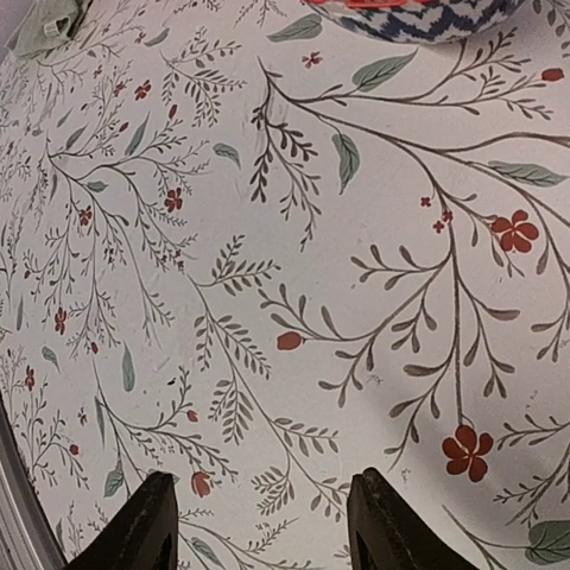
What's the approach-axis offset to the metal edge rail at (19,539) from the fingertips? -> Approximately 79 mm.
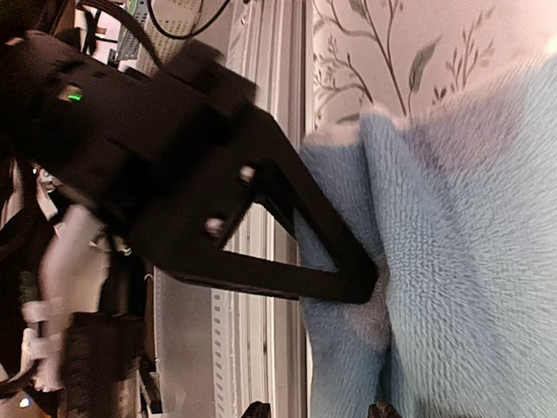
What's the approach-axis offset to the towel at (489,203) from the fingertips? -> Approximately 30 mm.
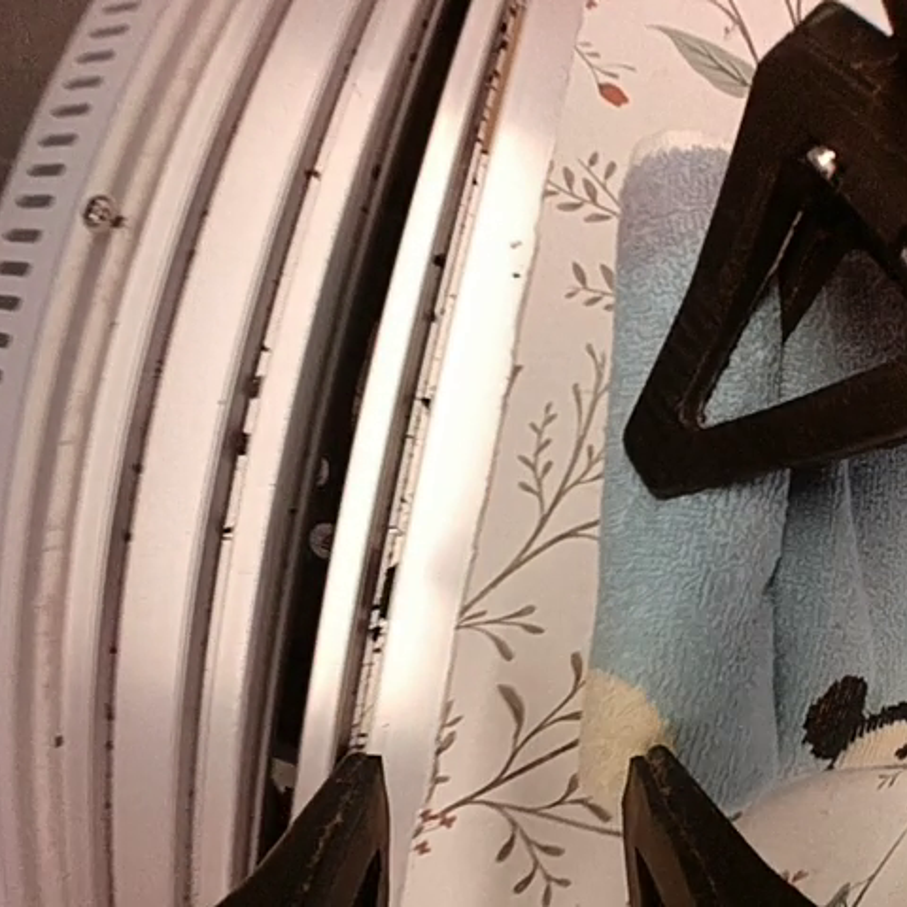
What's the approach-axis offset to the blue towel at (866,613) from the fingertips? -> Approximately 34 mm.
